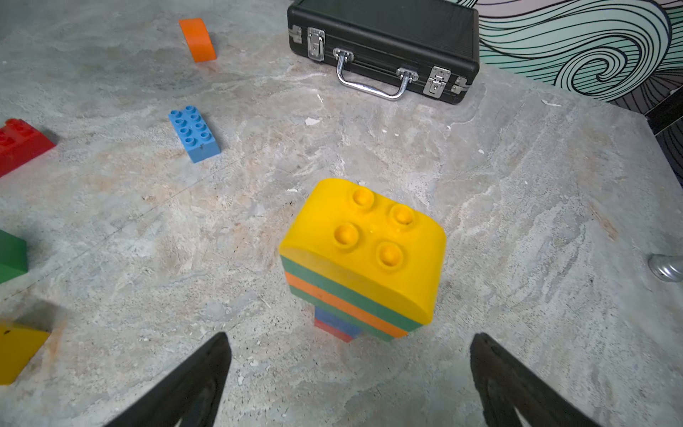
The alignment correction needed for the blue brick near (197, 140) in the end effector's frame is 17 cm left and 3 cm up.
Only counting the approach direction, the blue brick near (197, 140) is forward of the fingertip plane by 21 cm.
